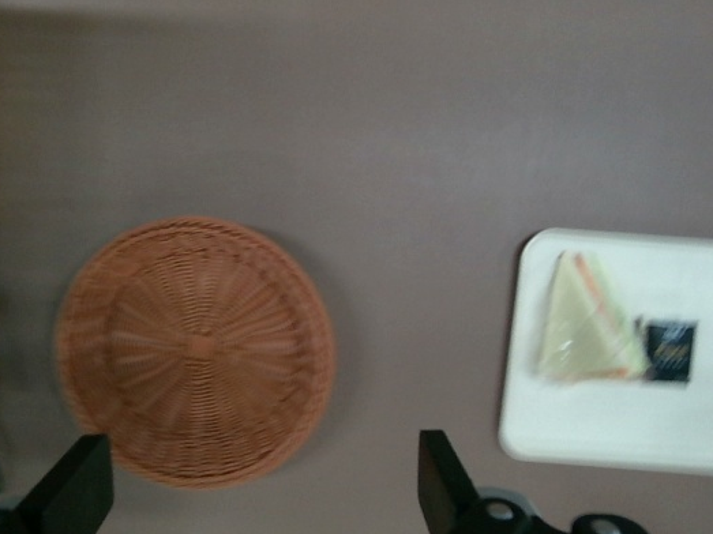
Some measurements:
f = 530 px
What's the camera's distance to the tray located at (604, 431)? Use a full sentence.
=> The range from the camera to the tray located at (604, 431) is 24.8 in.
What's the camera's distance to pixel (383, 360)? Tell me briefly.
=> The range from the camera to pixel (383, 360) is 24.1 in.
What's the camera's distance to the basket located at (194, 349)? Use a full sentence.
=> The range from the camera to the basket located at (194, 349) is 23.3 in.
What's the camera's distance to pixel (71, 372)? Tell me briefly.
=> The range from the camera to pixel (71, 372) is 21.7 in.
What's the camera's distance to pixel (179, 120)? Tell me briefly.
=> The range from the camera to pixel (179, 120) is 22.6 in.
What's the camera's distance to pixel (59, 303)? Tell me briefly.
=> The range from the camera to pixel (59, 303) is 23.2 in.
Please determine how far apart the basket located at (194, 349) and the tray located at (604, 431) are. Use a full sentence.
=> A string stretched from the basket located at (194, 349) to the tray located at (604, 431) would measure 19.1 in.
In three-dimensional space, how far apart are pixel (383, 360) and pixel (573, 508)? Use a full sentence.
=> In the real scene, pixel (383, 360) and pixel (573, 508) are separated by 11.5 in, point to point.
